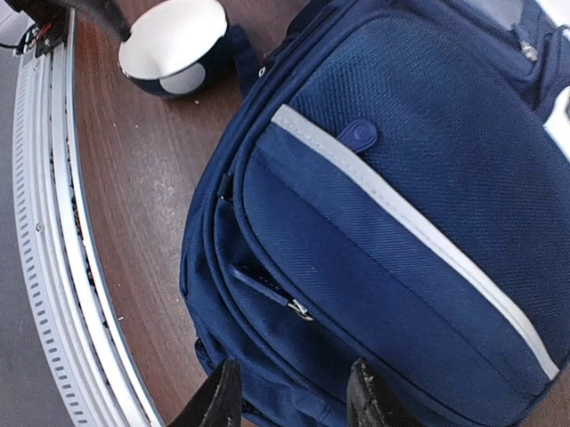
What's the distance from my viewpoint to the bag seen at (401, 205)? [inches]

I'd say 4.7 inches.

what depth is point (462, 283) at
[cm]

Approximately 11.3 centimetres.

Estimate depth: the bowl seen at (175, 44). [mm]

It's roughly 278 millimetres from the lens.

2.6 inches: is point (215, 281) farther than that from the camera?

Yes

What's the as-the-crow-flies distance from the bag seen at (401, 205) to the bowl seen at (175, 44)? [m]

Looks like 0.294 metres.

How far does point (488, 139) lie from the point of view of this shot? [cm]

Its depth is about 12.3 centimetres.

